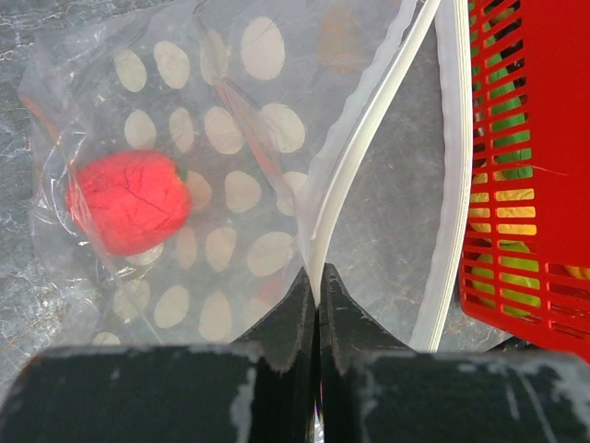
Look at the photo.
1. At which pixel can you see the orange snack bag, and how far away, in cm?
No orange snack bag in view
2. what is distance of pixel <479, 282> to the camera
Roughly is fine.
38 cm
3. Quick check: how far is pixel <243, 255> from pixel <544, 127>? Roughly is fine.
25 cm
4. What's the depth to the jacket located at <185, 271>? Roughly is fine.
No jacket visible
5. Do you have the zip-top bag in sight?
Yes
